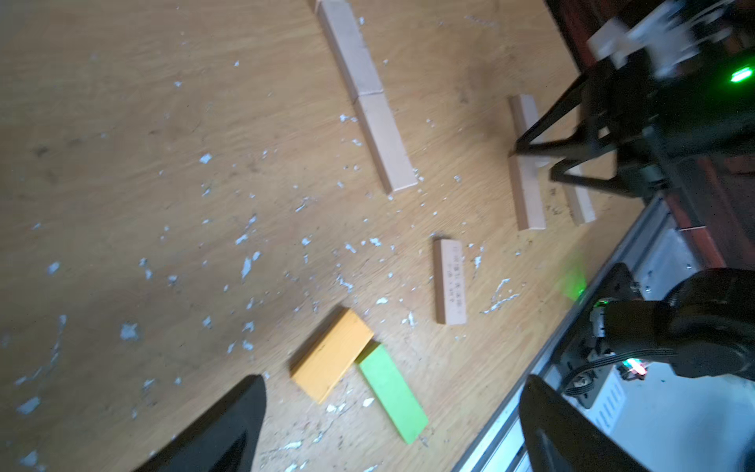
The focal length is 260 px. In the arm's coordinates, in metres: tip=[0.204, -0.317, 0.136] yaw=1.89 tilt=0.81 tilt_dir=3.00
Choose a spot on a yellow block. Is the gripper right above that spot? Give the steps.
Yellow block: at (321, 369)
Going straight down, the gripper lands at: (321, 348)
Error right in the picture ≈ 0.001 m
Error up in the picture ≈ -0.013 m
Picture right, in the arm's axes = (cos(yaw), sin(yaw)) = (cos(1.89), sin(1.89)) = (-0.314, 0.949)
Picture up, in the arm's axes = (-sin(yaw), cos(yaw)) = (-0.949, -0.314)
Move = error right * picture right + error up * picture up = 0.001 * (-0.314, 0.949) + (-0.013) * (-0.949, -0.314) = (0.012, 0.005) m
Goal = tip + move = (0.204, -0.317) + (0.012, 0.005) = (0.216, -0.312) m
Distance to move = sqrt(0.012^2 + 0.005^2) = 0.013 m
Lined up (within 0.02 m)? 0.013 < 0.02, so yes
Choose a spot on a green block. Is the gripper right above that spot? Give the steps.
Green block: at (402, 407)
Going straight down, the gripper lands at: (321, 348)
Error right in the picture ≈ 0.068 m
Error up in the picture ≈ -0.046 m
Picture right, in the arm's axes = (cos(yaw), sin(yaw)) = (cos(1.89), sin(1.89)) = (-0.314, 0.949)
Picture up, in the arm's axes = (-sin(yaw), cos(yaw)) = (-0.949, -0.314)
Move = error right * picture right + error up * picture up = 0.068 * (-0.314, 0.949) + (-0.046) * (-0.949, -0.314) = (0.022, 0.079) m
Goal = tip + move = (0.204, -0.317) + (0.022, 0.079) = (0.226, -0.238) m
Distance to move = sqrt(0.022^2 + 0.079^2) = 0.082 m
Lined up (within 0.02 m)? 0.082 >= 0.02, so no
